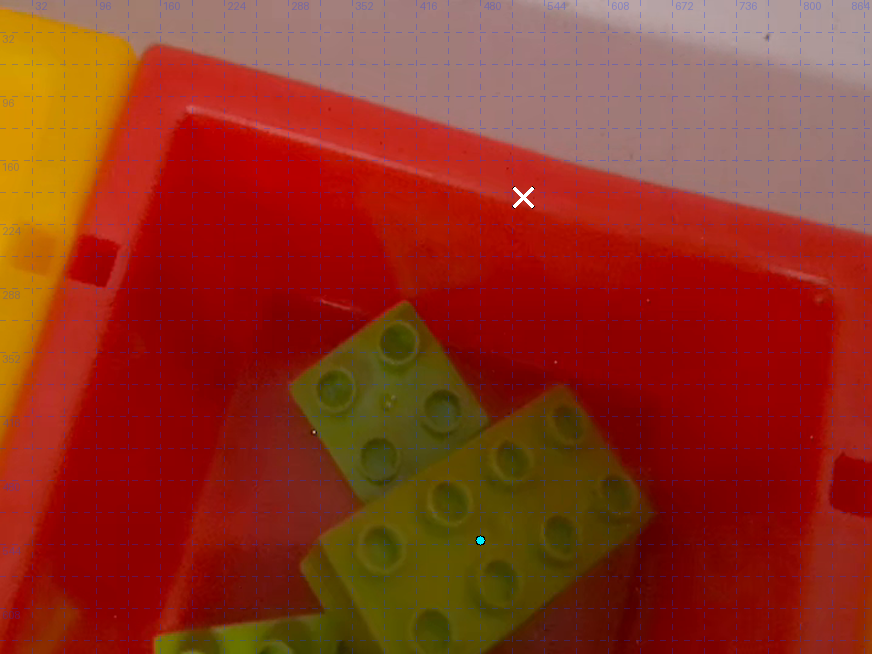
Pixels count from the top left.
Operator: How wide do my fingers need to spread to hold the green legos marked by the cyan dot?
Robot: approx. 3.2 centimeters
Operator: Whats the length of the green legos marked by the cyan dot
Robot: approx. 6.1 centimeters
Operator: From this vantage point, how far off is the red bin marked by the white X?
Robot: approx. 12.1 centimeters
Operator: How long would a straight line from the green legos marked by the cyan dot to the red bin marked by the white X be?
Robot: approx. 6.2 centimeters
